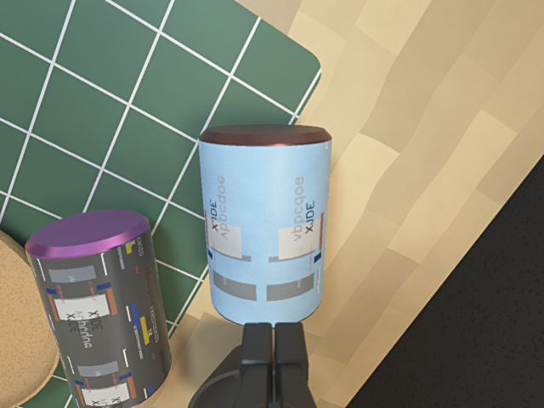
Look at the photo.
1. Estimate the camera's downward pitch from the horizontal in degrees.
71
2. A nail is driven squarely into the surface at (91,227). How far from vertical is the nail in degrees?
90
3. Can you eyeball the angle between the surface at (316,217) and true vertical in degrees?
45
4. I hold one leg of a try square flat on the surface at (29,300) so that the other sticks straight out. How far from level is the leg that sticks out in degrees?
90
